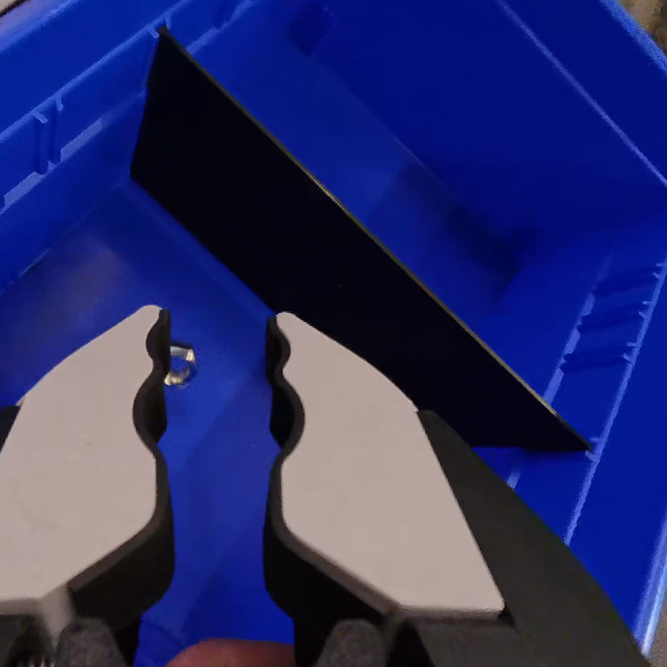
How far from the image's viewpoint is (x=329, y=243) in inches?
7.19

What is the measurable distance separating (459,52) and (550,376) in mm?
151

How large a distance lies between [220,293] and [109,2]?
11.9 centimetres

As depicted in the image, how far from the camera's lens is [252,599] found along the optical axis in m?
0.20

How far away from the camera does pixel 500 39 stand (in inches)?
9.95

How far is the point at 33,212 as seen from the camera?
154 mm

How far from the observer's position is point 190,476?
0.641ft

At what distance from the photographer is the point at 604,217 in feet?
0.96

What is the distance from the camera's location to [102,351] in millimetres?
101

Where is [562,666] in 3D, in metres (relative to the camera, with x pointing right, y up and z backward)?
(0.024, -0.037, -0.064)

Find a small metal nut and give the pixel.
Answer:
[181,365]

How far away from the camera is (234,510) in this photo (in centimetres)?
20.2

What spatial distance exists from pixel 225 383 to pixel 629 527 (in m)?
0.14

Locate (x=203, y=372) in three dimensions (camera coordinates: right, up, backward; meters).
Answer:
(-0.056, -0.016, -0.209)
